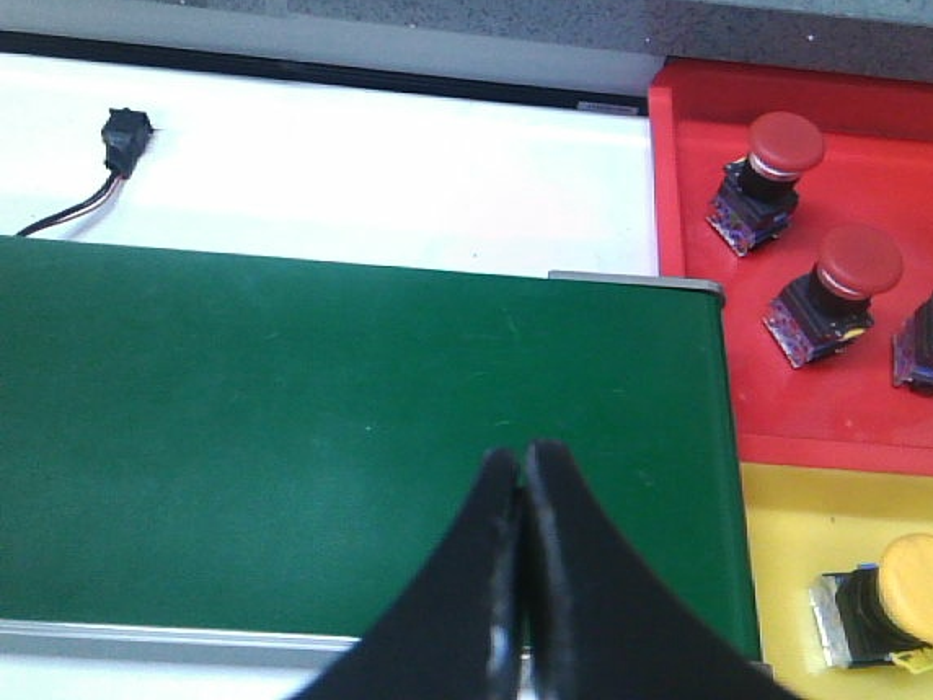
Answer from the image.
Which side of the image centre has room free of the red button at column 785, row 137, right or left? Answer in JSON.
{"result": "left"}
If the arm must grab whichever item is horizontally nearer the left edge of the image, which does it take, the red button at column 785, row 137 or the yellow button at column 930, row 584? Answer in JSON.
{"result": "the red button"}
